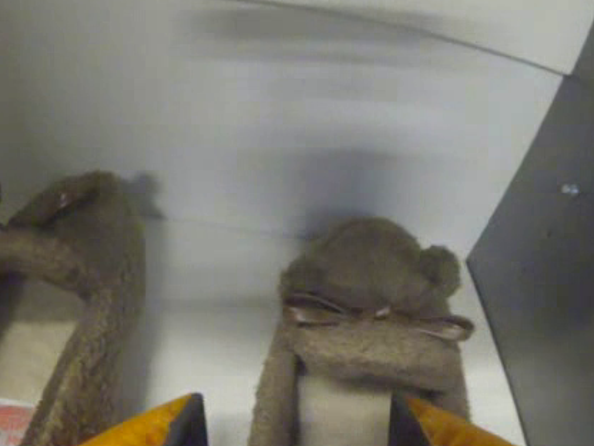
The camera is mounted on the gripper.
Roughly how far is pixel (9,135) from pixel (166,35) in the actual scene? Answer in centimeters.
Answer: I'd say 13.2 centimeters.
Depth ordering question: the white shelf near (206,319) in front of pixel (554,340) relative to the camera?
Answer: No
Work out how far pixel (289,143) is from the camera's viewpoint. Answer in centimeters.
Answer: 24.9 centimeters.
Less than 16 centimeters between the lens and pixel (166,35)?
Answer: No
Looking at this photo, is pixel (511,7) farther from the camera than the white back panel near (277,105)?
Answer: No
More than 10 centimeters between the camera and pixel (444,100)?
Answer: Yes
